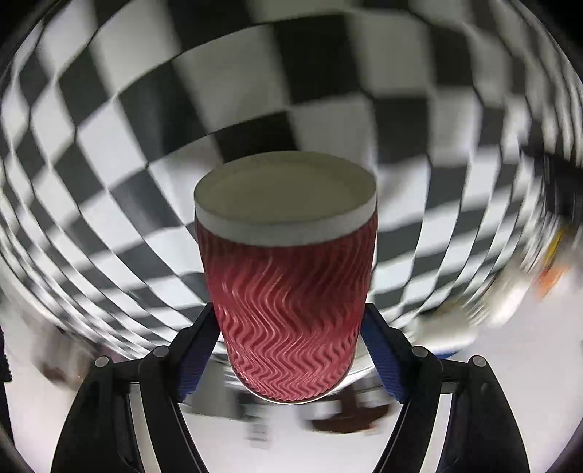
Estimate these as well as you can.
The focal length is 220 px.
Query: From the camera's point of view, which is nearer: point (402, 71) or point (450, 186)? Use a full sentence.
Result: In the depth comparison of point (402, 71) and point (450, 186), the closer one is point (402, 71).
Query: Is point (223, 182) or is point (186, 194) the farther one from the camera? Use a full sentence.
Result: Of point (223, 182) and point (186, 194), the more distant from the viewpoint is point (186, 194).
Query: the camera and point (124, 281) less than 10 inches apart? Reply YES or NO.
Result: YES.
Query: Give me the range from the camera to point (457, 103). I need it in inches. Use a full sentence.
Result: From where the picture was taken, point (457, 103) is about 2.9 inches away.
